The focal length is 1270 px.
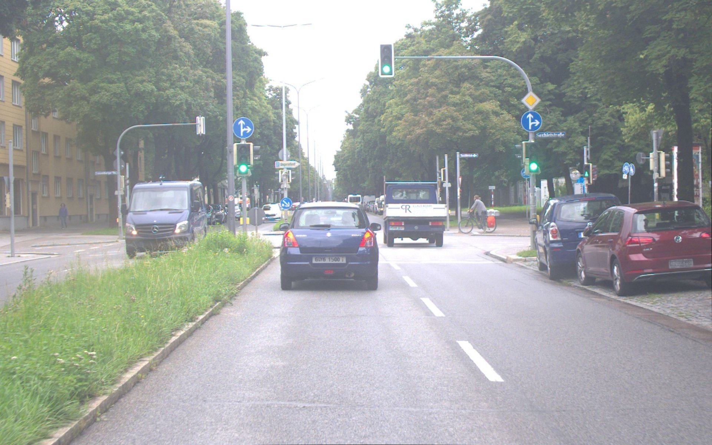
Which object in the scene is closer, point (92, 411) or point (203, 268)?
point (92, 411)

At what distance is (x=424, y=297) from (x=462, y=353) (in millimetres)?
7143

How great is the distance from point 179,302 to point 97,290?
915mm

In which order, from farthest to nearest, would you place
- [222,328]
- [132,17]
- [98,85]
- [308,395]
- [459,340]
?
[132,17], [98,85], [222,328], [459,340], [308,395]

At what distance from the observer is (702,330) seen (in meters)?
15.1

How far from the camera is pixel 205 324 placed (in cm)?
1447

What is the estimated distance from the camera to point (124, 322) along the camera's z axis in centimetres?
1120

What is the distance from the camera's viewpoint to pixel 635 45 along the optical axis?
2505cm

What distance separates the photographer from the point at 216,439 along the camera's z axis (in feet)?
26.7

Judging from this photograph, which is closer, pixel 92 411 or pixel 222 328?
pixel 92 411

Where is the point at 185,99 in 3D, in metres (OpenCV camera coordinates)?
(-9.06, -6.34, 68.30)

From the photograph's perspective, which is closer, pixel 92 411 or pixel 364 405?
pixel 92 411

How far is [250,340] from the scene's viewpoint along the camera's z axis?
1377 centimetres

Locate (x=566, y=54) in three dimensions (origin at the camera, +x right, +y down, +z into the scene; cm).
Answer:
(1252, -955, 7474)

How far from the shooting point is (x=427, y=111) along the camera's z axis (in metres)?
71.8

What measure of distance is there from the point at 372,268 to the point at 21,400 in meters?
13.4

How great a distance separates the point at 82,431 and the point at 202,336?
625cm

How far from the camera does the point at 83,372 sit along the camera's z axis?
9.00 m

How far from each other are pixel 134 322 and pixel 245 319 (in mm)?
5208

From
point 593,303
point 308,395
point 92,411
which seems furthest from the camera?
point 593,303

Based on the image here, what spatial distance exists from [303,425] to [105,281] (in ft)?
17.4

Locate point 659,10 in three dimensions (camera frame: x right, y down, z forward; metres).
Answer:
(5.49, -3.71, 22.82)

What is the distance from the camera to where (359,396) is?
32.5 feet
